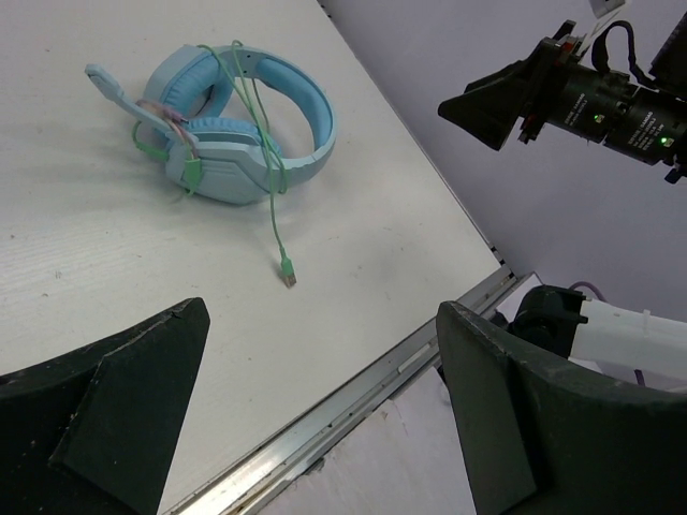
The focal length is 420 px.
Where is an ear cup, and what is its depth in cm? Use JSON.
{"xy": [210, 123], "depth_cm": 39.9}
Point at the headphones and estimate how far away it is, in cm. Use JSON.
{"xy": [220, 158], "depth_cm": 40.1}
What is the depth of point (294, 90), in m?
0.50
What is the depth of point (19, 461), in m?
0.06
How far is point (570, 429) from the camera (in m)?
0.06
